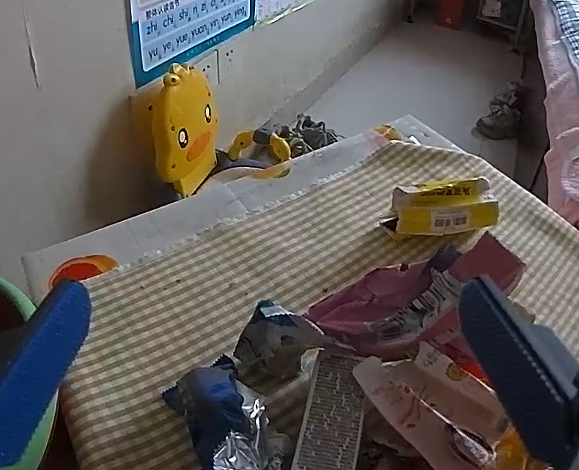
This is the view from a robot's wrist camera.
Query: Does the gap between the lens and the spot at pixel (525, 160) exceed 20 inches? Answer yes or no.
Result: yes
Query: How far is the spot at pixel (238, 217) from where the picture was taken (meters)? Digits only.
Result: 0.460
